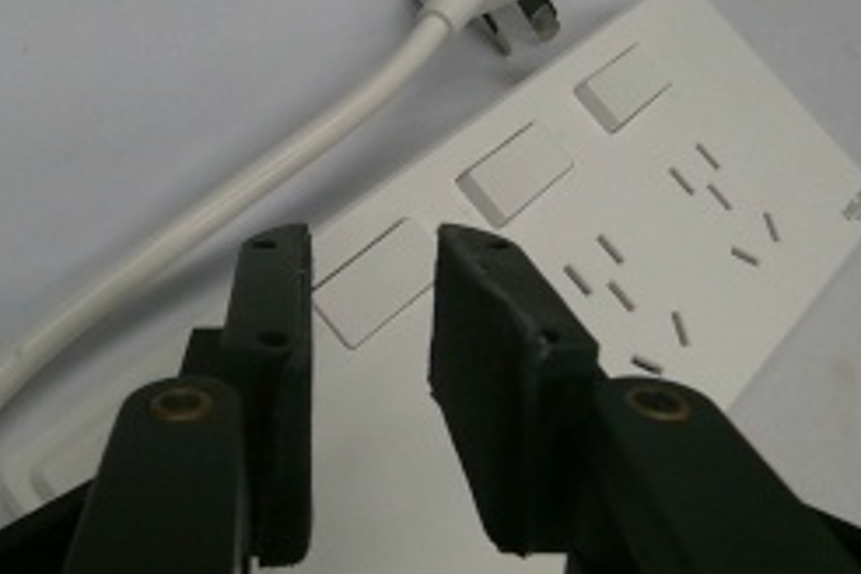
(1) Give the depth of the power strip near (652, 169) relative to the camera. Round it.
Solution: 0.18 m
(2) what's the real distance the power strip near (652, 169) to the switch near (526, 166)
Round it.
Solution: 0.04 m
